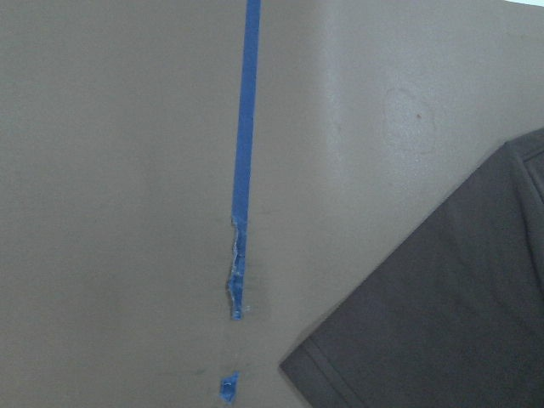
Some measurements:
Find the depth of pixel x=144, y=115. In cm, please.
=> 25.1 cm
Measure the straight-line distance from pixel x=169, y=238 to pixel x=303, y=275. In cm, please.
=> 8.3 cm
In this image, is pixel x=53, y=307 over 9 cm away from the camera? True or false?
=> True
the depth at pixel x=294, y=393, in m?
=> 0.218 m
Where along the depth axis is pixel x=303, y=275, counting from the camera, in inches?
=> 9.3 in
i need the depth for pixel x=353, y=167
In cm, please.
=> 26.2 cm
